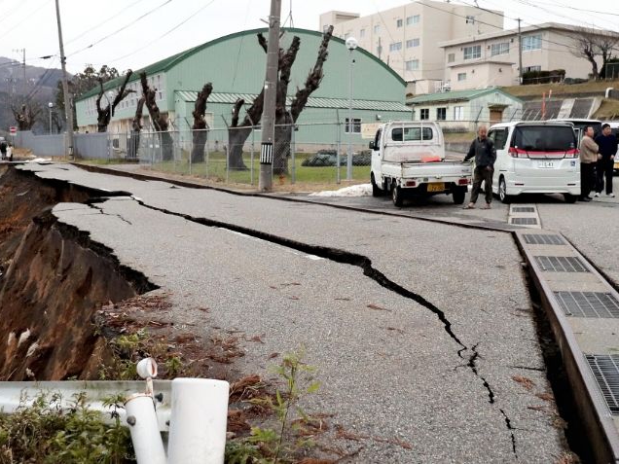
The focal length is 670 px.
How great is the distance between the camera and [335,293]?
6.91m

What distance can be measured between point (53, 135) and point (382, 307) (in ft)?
180

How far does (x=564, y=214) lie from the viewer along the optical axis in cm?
1366

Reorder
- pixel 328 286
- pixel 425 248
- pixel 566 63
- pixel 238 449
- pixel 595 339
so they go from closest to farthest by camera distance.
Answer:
pixel 238 449 → pixel 595 339 → pixel 328 286 → pixel 425 248 → pixel 566 63

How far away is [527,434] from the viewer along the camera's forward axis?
143 inches

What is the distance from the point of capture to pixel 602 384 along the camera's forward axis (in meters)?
4.20

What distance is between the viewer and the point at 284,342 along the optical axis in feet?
17.0

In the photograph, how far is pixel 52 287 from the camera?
10.5m

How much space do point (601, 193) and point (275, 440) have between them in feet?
55.3

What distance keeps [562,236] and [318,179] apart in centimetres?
1520

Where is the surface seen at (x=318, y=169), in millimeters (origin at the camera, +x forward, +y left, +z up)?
(31336, -425, 2911)

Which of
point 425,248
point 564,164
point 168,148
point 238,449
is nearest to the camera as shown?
point 238,449

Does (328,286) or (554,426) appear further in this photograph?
(328,286)

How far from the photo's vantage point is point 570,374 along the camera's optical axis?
15.0 ft

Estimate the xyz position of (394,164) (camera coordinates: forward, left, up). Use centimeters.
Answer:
(1580, -199, 158)

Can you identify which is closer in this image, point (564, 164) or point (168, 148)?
point (564, 164)

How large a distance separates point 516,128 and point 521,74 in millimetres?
54044

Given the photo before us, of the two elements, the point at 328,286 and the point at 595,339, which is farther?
the point at 328,286

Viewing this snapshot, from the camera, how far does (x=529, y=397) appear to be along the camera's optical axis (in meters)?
4.14

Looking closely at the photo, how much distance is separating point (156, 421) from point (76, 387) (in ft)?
2.77

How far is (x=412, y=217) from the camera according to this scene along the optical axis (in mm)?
13407

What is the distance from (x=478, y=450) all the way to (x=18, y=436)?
7.88 feet

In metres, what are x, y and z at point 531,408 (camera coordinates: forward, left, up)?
(3.98, -1.30, -1.03)
